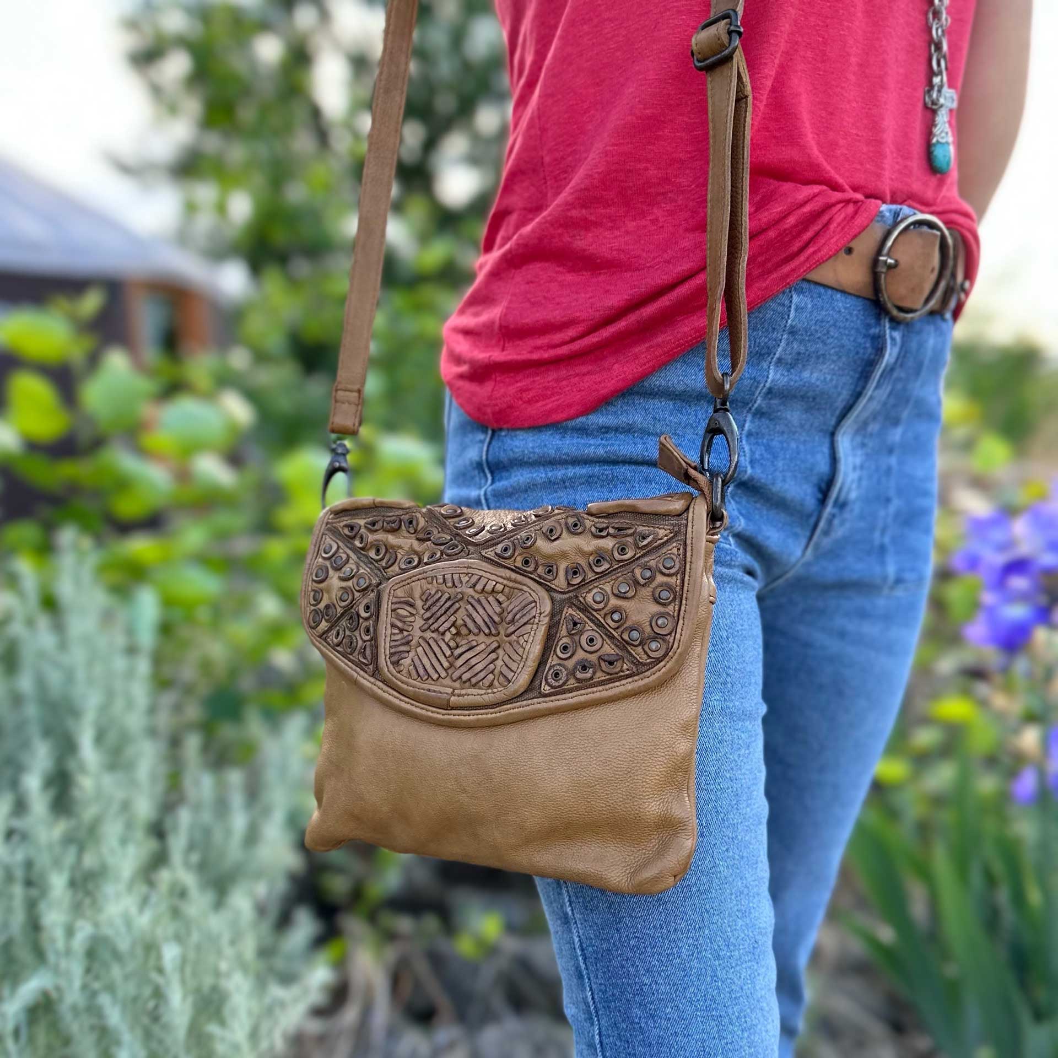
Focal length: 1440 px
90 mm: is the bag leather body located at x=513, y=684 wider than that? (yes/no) Yes
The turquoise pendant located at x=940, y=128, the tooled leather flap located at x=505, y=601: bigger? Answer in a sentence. Measured along its longest side, the larger of the turquoise pendant located at x=940, y=128 and the tooled leather flap located at x=505, y=601 is the tooled leather flap.
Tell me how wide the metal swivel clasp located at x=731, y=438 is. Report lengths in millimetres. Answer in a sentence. The real-world width of the metal swivel clasp located at x=731, y=438 is close to 19 mm.
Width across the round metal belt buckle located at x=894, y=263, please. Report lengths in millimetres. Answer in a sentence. The width across the round metal belt buckle located at x=894, y=263 works out to 45 mm.
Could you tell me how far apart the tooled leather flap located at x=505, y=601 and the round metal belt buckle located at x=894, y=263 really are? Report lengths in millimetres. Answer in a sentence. The actual distance between the tooled leather flap located at x=505, y=601 and the round metal belt buckle located at x=894, y=263 is close to 298 mm.
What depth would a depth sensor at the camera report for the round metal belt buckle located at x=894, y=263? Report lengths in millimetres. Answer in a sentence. From where the picture was taken, the round metal belt buckle located at x=894, y=263 is about 829 mm away.
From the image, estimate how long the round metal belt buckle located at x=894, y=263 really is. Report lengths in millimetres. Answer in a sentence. The true length of the round metal belt buckle located at x=894, y=263, not its pixel size, is 65 mm.
